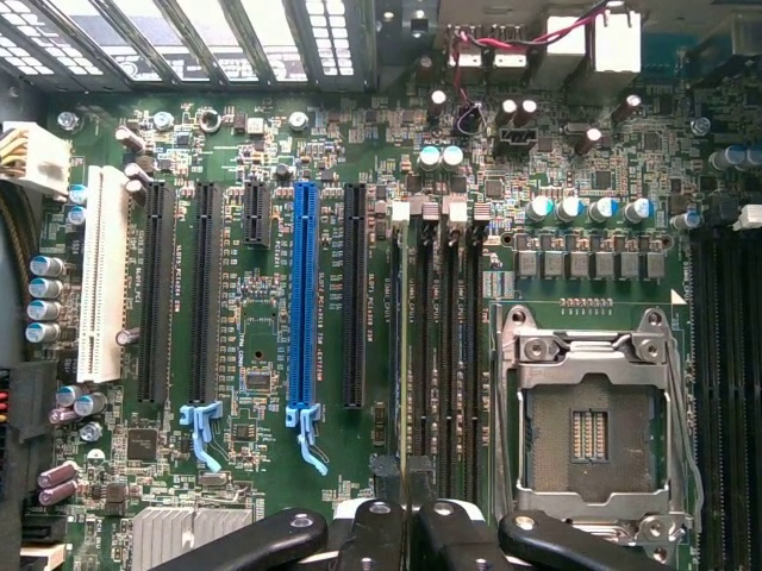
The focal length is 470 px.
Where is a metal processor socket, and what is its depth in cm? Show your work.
Location: (588, 418)
Edges: (517, 430), (678, 430)
Size in the image = 678 − 517 = 161 px
Real size ≈ 6.5 cm
Distance from the camera = focal length × real size ÷ size in the image = 470 × 6.5 ÷ 161 = 19.0 cm
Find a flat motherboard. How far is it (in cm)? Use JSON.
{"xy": [237, 155], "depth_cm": 20.0}
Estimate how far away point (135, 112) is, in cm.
20.2
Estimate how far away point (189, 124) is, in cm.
20.1
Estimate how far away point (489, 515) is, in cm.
18.6
